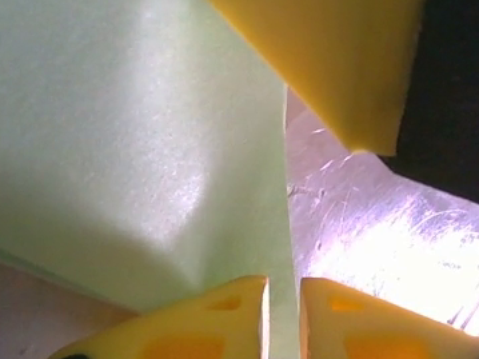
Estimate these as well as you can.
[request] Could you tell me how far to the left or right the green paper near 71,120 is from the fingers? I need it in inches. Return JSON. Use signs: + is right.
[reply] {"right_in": -1.1}
